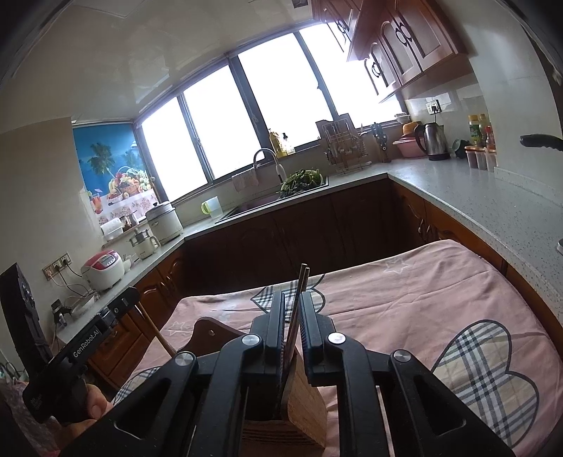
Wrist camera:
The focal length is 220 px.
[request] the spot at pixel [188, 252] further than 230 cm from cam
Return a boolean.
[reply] false
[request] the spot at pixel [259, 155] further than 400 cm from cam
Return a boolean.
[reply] false
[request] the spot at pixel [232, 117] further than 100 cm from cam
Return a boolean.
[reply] true
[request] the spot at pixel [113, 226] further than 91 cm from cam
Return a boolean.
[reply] true
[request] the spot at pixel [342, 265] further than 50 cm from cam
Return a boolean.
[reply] true
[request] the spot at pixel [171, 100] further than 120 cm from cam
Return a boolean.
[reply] true
